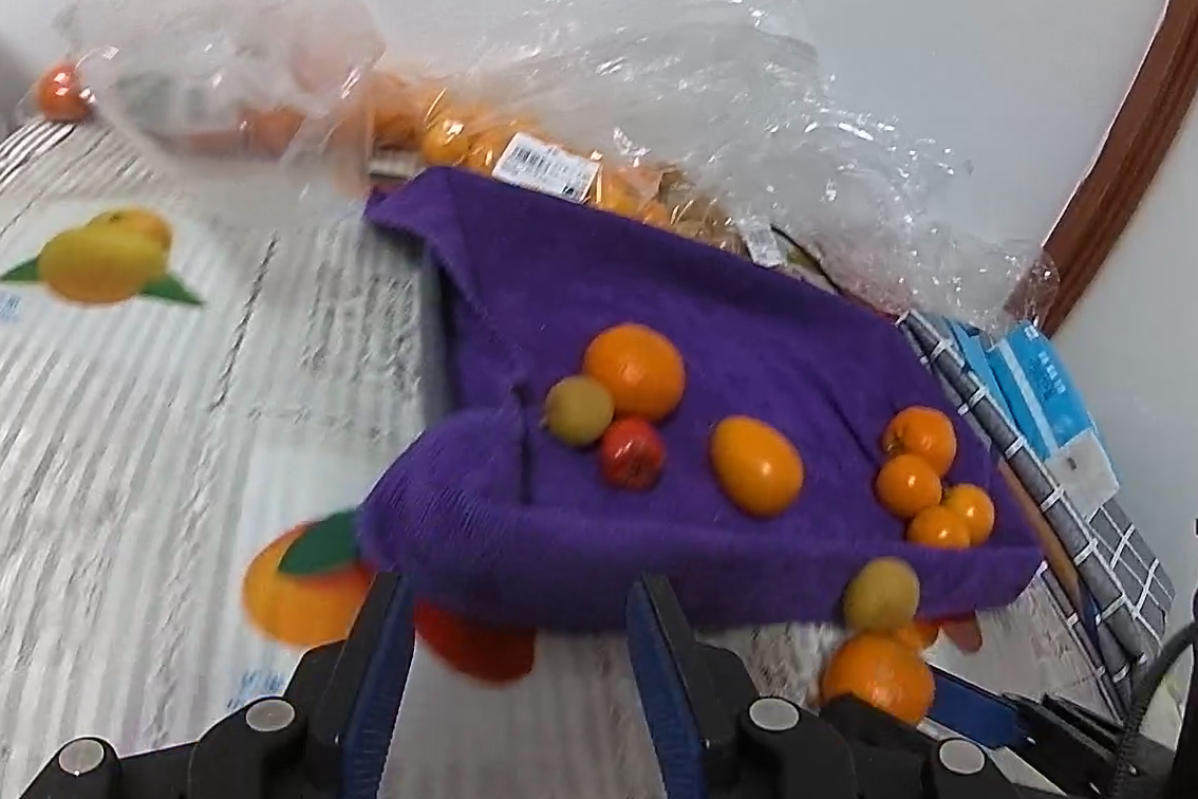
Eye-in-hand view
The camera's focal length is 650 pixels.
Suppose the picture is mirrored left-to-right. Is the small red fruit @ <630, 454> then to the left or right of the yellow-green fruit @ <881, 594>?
right
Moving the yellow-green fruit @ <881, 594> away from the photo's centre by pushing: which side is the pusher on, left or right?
left
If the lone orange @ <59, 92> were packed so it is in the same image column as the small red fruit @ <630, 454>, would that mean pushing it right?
yes
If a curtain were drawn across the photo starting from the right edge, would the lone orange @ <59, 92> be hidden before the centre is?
no
